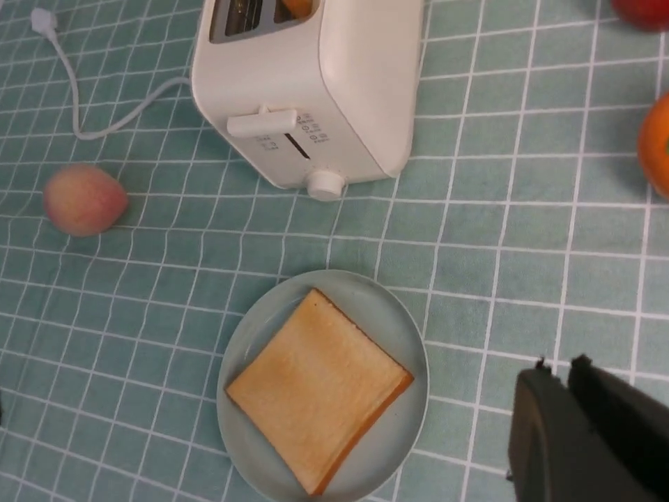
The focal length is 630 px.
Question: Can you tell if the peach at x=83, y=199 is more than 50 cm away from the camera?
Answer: yes

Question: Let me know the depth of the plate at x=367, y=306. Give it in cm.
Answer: roughly 52.4 cm

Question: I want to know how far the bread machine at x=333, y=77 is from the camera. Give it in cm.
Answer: roughly 42.3 cm

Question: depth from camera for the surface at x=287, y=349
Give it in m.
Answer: roughly 0.507 m

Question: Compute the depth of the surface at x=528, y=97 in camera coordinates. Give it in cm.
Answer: roughly 53.5 cm

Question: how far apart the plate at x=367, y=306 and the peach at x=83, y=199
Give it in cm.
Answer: roughly 33.1 cm

